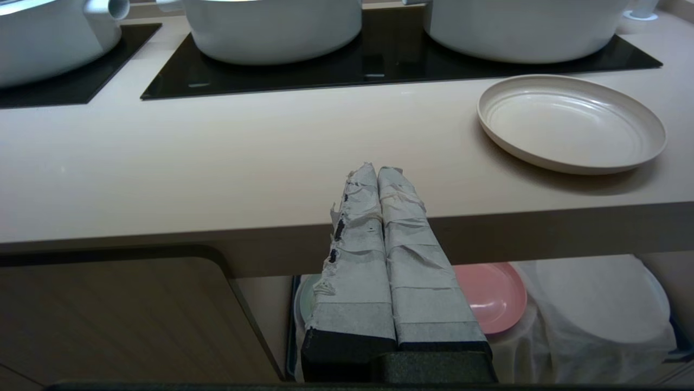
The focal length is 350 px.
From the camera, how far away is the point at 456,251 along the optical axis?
368 mm

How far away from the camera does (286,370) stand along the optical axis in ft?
2.090

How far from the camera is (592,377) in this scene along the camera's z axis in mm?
671

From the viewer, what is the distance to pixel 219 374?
1.842 ft

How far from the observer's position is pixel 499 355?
638mm
